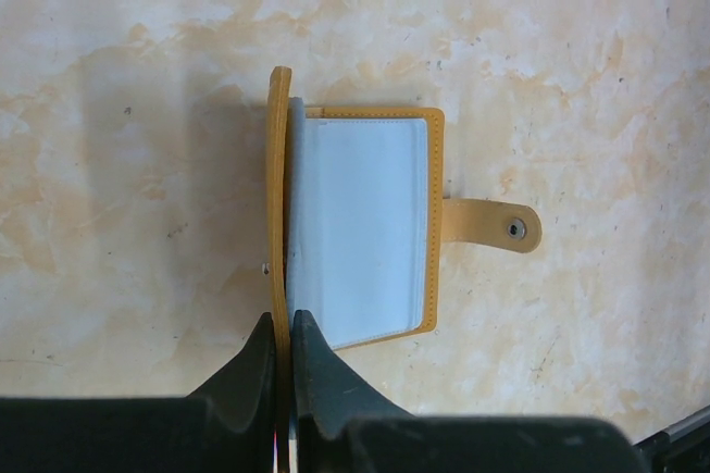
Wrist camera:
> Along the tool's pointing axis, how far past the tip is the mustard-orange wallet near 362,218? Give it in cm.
5.5
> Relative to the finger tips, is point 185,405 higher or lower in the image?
lower
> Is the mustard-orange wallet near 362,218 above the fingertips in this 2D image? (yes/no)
yes
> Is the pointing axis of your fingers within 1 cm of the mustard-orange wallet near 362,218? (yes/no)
no
